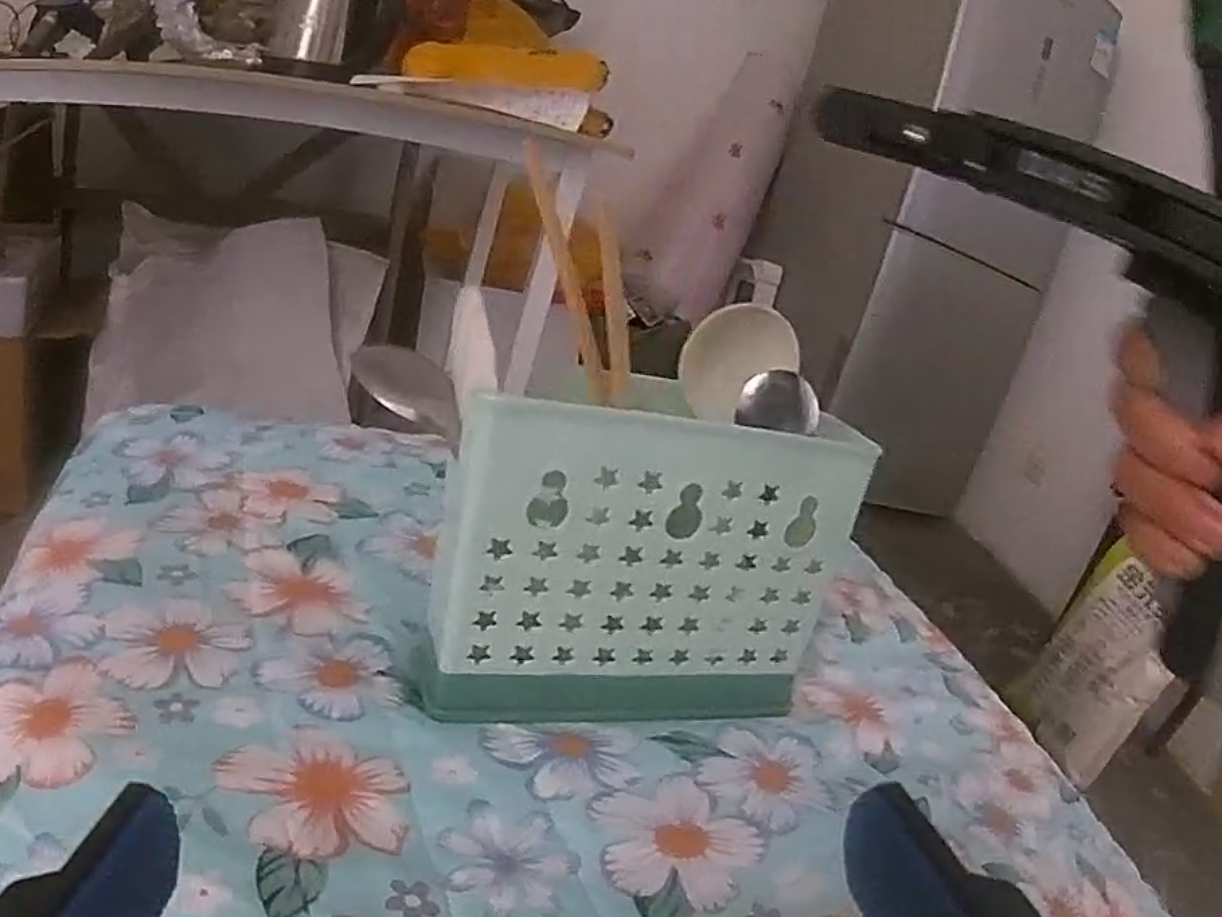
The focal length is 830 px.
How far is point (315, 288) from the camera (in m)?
1.424
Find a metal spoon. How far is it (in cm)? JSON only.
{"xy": [781, 401], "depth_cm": 32.1}
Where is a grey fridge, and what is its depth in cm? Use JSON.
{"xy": [916, 280], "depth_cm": 171.7}
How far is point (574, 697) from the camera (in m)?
0.356
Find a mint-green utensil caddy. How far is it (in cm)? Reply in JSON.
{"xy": [647, 558], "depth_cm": 33.5}
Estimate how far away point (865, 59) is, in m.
1.677
